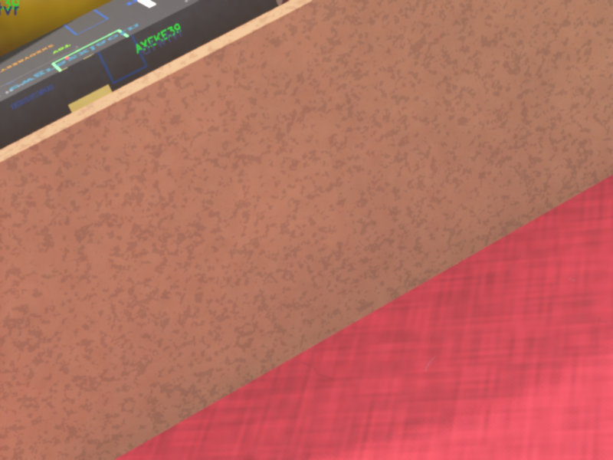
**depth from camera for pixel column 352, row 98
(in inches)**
Estimated at 16.7 in.

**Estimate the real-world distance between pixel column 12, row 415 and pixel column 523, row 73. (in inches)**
About 8.0 in apart.

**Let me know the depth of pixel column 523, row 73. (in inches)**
It's about 17.7 in away.

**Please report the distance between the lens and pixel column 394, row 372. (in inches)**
17.4 in.

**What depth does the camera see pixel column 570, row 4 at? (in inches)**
The depth is 17.5 in.

